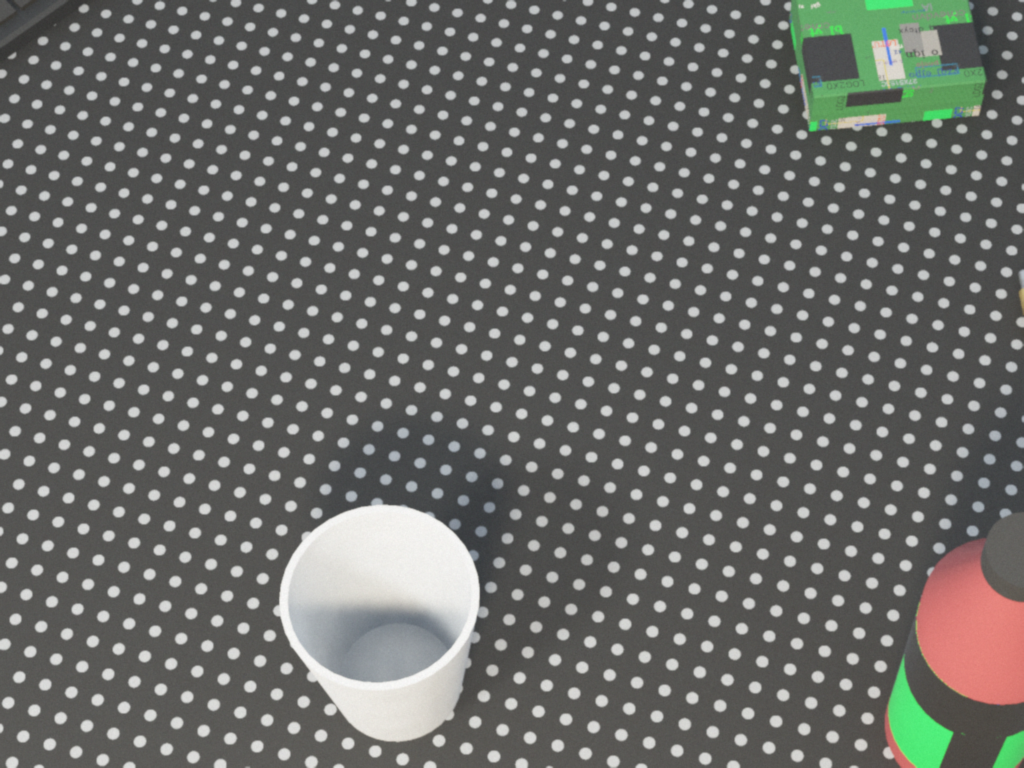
* **depth of the cup seen at (383, 617):** 1.011 m
* **lens-to-box seen at (886, 61) distance:** 1.119 m
* **point (803, 524) depth (from camera):** 1.037 m
* **dist the box seen at (886, 61) to the cup seen at (383, 617):** 0.369 m
* **camera range to point (894, 631):** 1.011 m
* **point (371, 237) camera depth:** 1.117 m
